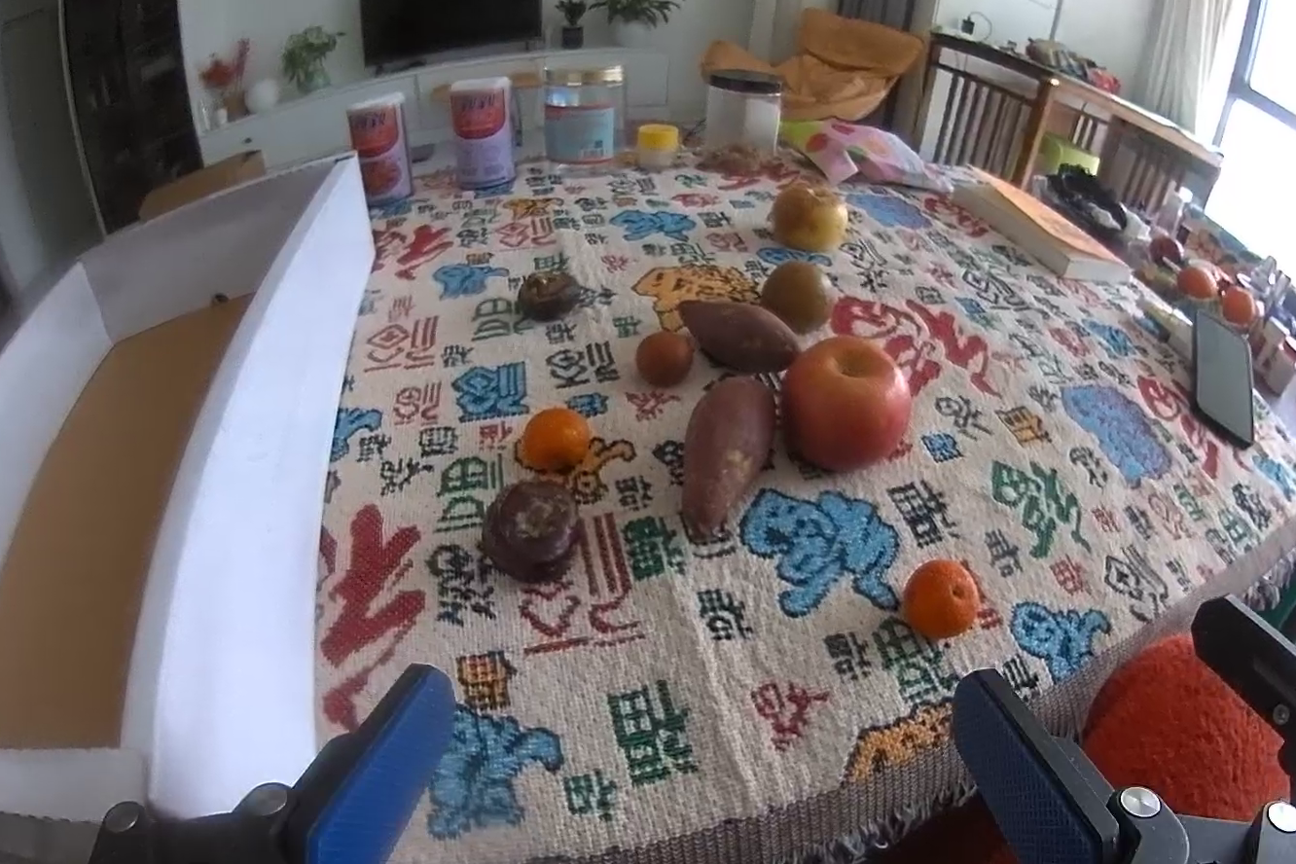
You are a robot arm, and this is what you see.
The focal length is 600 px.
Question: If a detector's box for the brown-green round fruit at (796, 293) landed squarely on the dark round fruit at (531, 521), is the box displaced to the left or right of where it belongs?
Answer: Left.

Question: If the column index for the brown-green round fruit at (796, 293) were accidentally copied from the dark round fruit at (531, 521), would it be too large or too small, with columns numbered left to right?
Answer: Too small.

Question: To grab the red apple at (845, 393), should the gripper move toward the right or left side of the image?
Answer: Right.

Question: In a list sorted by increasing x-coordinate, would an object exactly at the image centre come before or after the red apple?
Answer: Before.

